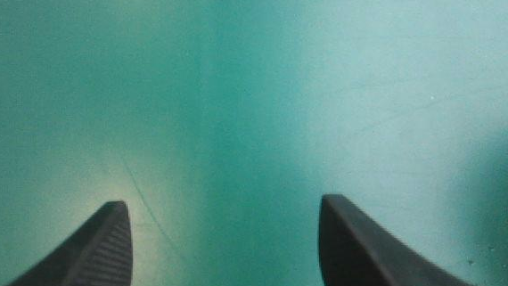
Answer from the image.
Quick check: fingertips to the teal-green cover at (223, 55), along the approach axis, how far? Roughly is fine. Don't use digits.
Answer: eighteen centimetres
